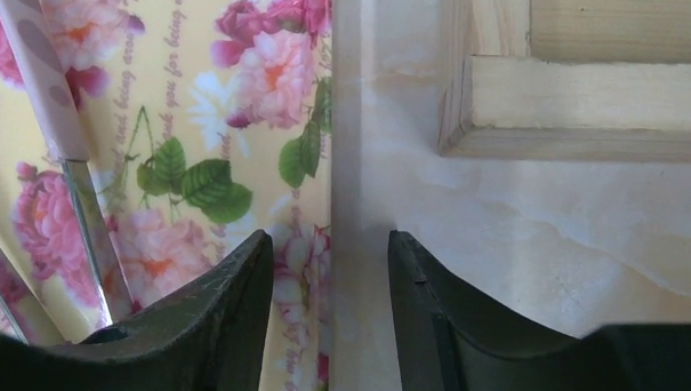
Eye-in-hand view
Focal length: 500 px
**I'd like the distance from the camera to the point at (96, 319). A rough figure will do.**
153 millimetres

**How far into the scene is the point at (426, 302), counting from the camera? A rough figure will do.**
93 millimetres

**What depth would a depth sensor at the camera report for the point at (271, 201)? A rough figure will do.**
154 millimetres

